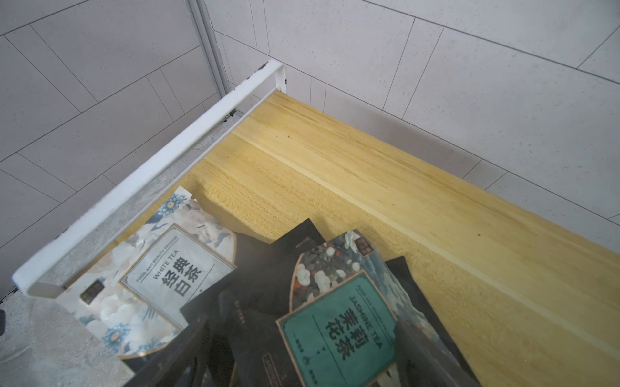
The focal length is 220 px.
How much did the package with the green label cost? I can't tell its price from the photo.
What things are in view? Tea packages, a wooden surface, a white rail, tiled walls
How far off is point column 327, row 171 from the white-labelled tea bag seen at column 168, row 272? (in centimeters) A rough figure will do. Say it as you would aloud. Eleven centimetres
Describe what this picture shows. Decorated tea packages lie on a light wooden surface with a white rail at one end, beside grey panelled walls.
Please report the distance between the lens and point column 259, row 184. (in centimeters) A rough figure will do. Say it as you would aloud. Fifteen centimetres
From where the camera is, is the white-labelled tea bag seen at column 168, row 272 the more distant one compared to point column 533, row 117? No
